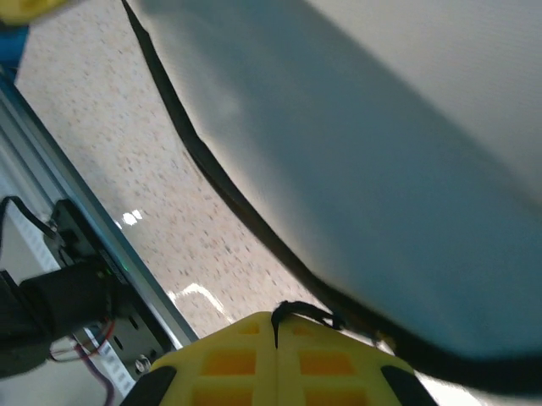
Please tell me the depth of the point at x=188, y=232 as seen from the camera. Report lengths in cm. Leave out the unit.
27.2
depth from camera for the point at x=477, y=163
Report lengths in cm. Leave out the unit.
16.4
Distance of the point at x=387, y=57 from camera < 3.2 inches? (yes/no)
no
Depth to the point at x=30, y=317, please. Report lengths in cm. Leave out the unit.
25.4
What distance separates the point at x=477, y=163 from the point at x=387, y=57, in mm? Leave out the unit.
72
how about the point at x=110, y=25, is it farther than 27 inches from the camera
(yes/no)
no
